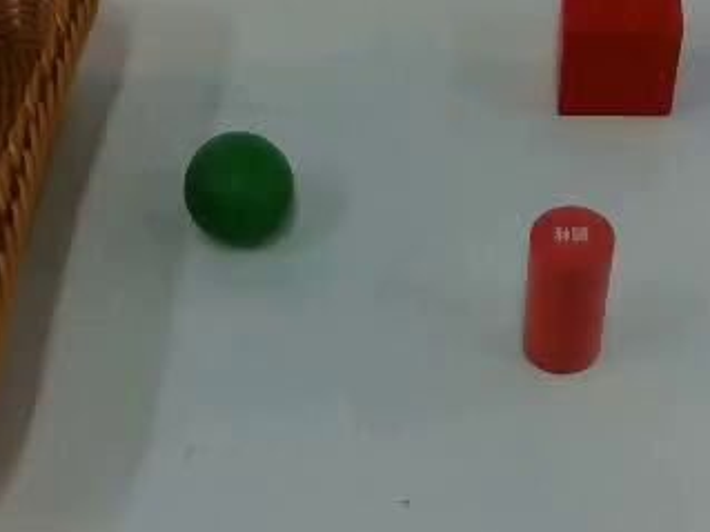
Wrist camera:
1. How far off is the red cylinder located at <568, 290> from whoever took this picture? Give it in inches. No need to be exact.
~18 in
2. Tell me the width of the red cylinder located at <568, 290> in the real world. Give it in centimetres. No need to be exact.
~3 cm
